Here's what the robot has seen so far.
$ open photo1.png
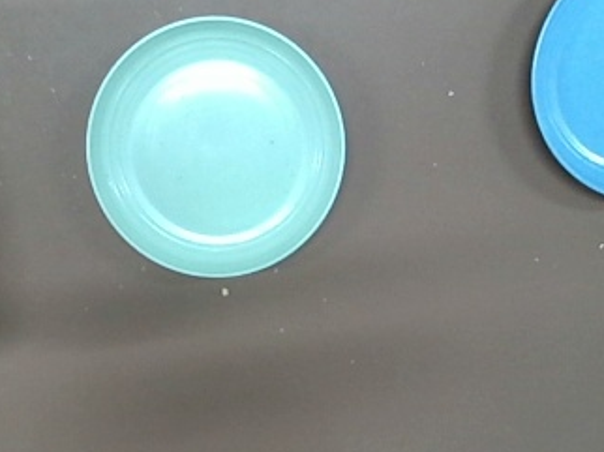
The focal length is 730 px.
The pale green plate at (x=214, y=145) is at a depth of 57.3 centimeters.
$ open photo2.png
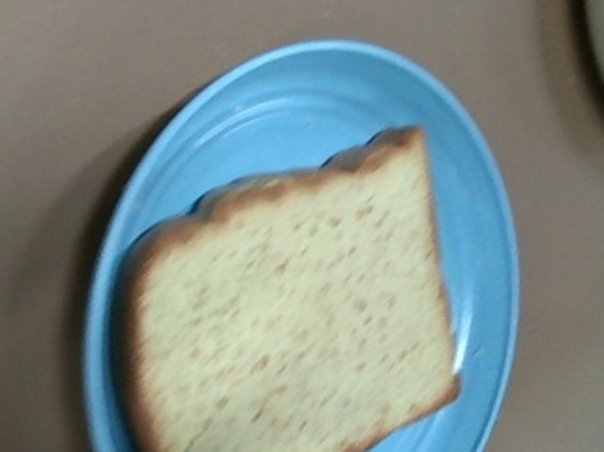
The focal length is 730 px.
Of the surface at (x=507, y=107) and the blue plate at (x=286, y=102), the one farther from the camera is the surface at (x=507, y=107).
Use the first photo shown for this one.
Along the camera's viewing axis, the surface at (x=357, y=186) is 59.5 centimeters out.
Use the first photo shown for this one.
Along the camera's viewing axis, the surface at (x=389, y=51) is 58.0 centimeters out.
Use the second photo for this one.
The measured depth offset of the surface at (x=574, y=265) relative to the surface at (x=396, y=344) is 12.1 centimeters.
